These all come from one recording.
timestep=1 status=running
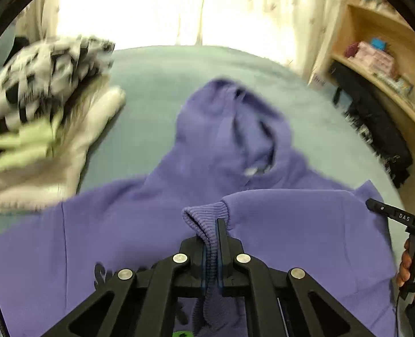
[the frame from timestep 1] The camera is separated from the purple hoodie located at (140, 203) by 19 centimeters.
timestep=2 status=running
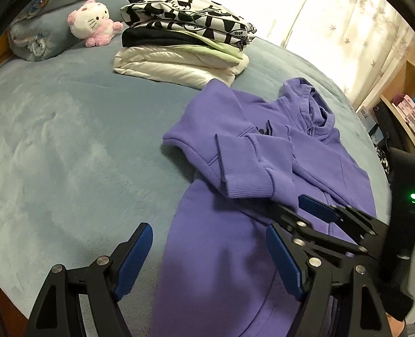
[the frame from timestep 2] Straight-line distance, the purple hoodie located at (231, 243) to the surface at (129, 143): 19 centimeters.
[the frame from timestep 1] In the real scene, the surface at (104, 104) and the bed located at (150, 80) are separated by 21 centimeters, point to point.
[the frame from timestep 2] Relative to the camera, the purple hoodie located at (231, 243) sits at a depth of 18 centimeters.
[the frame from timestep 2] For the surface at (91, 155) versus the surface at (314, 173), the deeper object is the surface at (314, 173).
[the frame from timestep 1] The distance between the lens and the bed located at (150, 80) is 43 centimeters.
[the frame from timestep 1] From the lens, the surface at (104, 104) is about 26 centimeters away.
